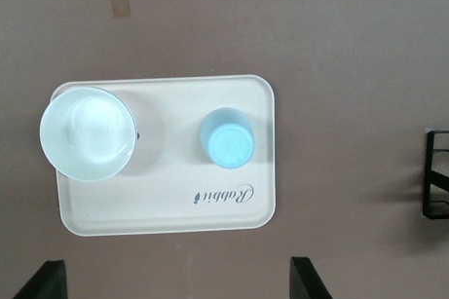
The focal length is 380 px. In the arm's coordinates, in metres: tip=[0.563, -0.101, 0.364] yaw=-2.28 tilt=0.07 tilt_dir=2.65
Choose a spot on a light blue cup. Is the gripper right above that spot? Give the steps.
Light blue cup: at (225, 132)
Where the gripper would land: (192, 125)
Error right in the picture ≈ 0.038 m
Error up in the picture ≈ 0.010 m
Picture right, in the arm's axes = (cos(yaw), sin(yaw)) = (cos(-2.28), sin(-2.28)) = (-0.651, -0.759)
Picture up, in the arm's axes = (-sin(yaw), cos(yaw)) = (0.759, -0.651)
Move = error right · picture right + error up · picture up = 0.038 · (-0.651, -0.759) + 0.010 · (0.759, -0.651) = (-0.017, -0.035) m
Target = tip + move = (0.563, -0.101) + (-0.017, -0.035) = (0.546, -0.136) m
Distance to move = √((-0.017)² + (-0.035)²) = 0.039 m
Lined up (within 0.02 m)? 0.039 ≥ 0.02, so no
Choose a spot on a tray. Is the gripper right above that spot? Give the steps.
Tray: at (171, 190)
Where the gripper would land: (192, 125)
Error right in the picture ≈ -0.031 m
Error up in the picture ≈ -0.094 m
Picture right, in the arm's axes = (cos(yaw), sin(yaw)) = (cos(-2.28), sin(-2.28)) = (-0.651, -0.759)
Picture up, in the arm's axes = (-sin(yaw), cos(yaw)) = (0.759, -0.651)
Move = error right · picture right + error up · picture up = -0.031 · (-0.651, -0.759) + (-0.094) · (0.759, -0.651) = (-0.051, 0.085) m
Target = tip + move = (0.563, -0.101) + (-0.051, 0.085) = (0.512, -0.016) m
Distance to move = √((-0.051)² + 0.085²) = 0.099 m
Lined up (within 0.02 m)? 0.099 ≥ 0.02, so no
